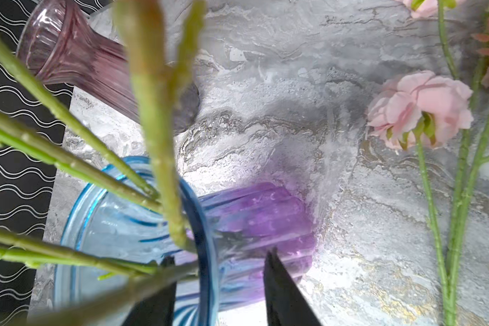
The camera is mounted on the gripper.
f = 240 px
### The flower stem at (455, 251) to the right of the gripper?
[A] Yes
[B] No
A

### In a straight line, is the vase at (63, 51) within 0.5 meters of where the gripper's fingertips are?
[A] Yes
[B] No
A

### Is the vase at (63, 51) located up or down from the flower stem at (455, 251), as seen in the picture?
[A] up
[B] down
A

